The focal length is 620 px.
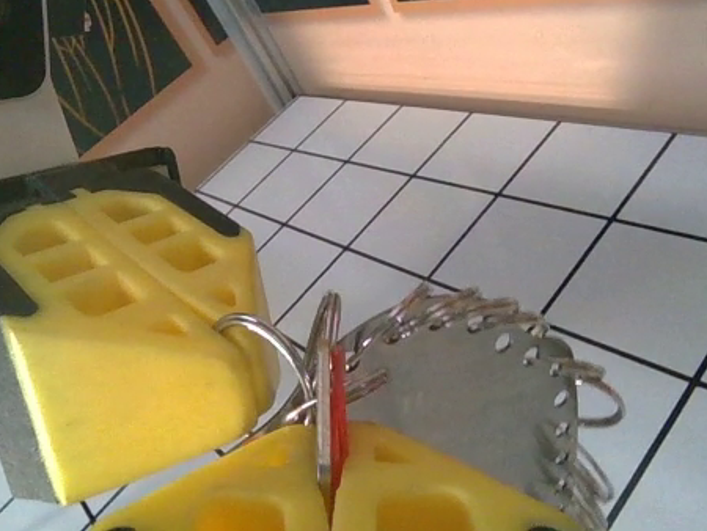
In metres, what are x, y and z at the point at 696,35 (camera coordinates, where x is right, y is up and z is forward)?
(0.244, 0.164, 0.445)

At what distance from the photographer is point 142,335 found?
9.6 centimetres

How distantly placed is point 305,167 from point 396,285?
24.9cm

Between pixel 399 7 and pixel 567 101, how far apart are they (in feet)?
0.640

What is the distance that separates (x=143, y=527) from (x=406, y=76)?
0.680m

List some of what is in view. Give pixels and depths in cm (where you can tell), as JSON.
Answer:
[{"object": "key", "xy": [333, 412], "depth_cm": 8.2}, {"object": "held ring", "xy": [263, 341]}]

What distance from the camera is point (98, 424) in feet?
0.319

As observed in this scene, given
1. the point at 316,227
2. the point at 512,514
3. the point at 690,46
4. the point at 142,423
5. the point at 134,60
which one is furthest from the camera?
the point at 134,60

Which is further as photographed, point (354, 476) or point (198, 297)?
point (198, 297)

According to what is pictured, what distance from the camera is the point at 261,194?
704 millimetres

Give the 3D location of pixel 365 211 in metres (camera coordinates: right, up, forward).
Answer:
(0.011, 0.052, 0.593)

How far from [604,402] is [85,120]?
646 mm

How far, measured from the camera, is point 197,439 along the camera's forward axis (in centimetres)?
9.9

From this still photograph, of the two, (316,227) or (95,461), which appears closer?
(95,461)

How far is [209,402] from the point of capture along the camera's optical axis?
0.097 metres

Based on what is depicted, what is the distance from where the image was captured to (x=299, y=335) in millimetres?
515

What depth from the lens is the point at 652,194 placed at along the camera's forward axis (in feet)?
1.495

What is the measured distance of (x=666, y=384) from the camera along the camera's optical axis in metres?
0.358
